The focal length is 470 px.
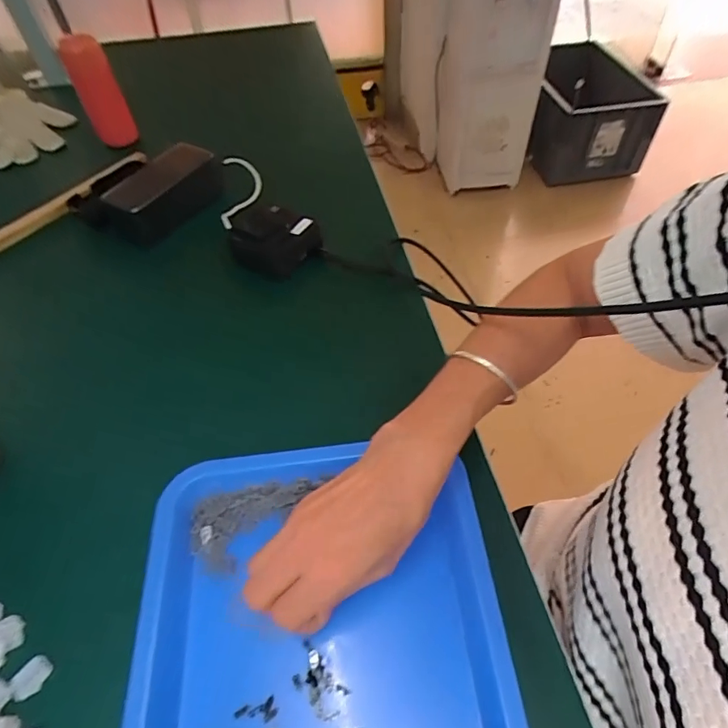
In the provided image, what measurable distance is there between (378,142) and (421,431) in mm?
1842

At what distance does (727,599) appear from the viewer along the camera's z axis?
189 millimetres

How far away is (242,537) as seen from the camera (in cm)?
34.0

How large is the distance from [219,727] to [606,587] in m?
0.244

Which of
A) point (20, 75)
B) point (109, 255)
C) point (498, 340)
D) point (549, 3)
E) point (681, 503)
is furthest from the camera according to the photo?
point (549, 3)

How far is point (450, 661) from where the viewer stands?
28.7 centimetres

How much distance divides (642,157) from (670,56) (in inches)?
31.75

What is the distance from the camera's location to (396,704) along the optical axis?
274 millimetres

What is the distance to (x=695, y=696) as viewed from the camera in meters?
0.191

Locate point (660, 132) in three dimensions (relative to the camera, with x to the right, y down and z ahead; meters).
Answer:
(1.054, -0.813, 1.666)

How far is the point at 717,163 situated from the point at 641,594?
7.557ft

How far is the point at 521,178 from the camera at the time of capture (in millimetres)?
1692

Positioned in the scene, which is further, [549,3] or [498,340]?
[549,3]

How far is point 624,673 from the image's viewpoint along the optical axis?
9.70 inches

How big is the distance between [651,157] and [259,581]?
2037 mm

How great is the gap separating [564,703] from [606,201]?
1.768m

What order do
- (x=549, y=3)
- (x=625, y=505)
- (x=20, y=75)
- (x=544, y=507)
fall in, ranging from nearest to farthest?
(x=625, y=505) < (x=544, y=507) < (x=20, y=75) < (x=549, y=3)

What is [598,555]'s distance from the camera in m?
0.262

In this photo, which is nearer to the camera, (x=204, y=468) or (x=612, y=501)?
(x=612, y=501)

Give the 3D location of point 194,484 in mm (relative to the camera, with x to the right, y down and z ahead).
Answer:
(-124, 90, 344)

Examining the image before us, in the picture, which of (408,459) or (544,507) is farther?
(544,507)

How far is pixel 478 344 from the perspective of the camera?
0.346m

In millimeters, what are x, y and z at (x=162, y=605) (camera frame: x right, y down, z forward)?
(-133, 161, 306)
